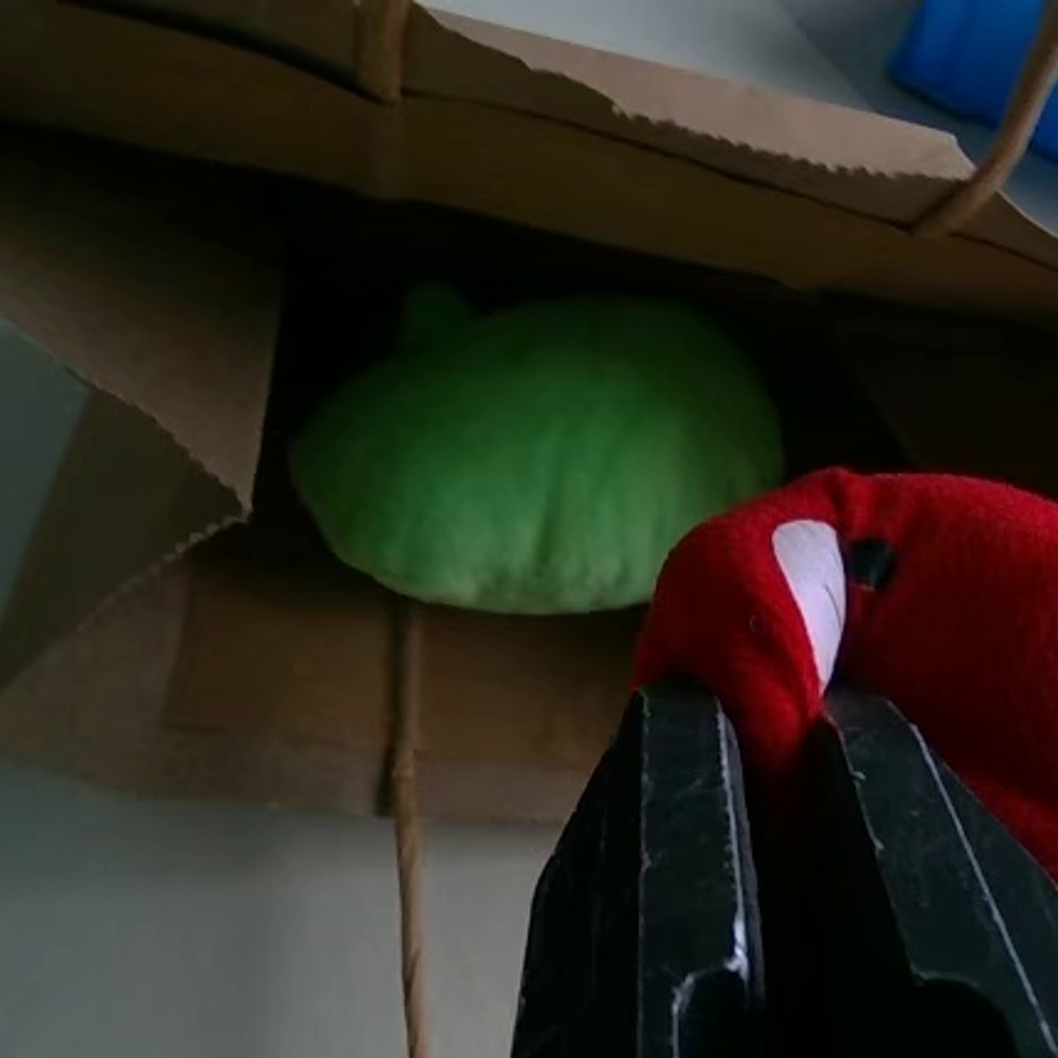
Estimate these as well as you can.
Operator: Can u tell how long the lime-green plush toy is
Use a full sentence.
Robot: Physically, the lime-green plush toy is about 9.4 cm in length.
